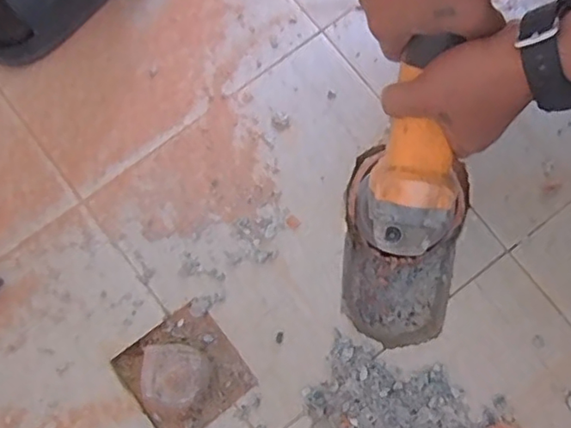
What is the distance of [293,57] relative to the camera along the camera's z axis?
61.9cm

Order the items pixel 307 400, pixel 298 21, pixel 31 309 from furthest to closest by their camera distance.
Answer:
pixel 298 21 → pixel 31 309 → pixel 307 400

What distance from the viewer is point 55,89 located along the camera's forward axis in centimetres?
63.1

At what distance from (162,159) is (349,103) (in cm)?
19.9

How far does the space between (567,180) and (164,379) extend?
0.436 meters

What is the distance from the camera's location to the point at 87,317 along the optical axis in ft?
1.838

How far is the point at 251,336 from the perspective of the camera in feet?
1.762

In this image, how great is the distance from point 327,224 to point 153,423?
0.253 metres

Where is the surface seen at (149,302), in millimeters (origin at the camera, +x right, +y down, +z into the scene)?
(-132, 88, 559)

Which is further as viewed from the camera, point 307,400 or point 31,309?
point 31,309

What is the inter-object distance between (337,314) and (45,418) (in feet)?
0.962

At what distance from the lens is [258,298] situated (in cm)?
54.5

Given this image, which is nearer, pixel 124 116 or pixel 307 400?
pixel 307 400

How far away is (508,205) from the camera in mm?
555

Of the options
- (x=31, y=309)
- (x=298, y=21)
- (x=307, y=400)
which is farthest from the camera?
(x=298, y=21)

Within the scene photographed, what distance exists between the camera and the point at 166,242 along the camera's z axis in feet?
1.884

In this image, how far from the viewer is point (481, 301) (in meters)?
0.532

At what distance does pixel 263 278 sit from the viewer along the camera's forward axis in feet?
1.803

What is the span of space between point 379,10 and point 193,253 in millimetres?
289

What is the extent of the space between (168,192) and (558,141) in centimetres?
40.3

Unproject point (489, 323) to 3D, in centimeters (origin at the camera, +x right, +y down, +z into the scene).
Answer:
(19.8, 10.6, 52.4)

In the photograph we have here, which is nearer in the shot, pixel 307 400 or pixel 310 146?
pixel 307 400

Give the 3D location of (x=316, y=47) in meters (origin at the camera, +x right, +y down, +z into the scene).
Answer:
(0.034, -0.173, 0.621)
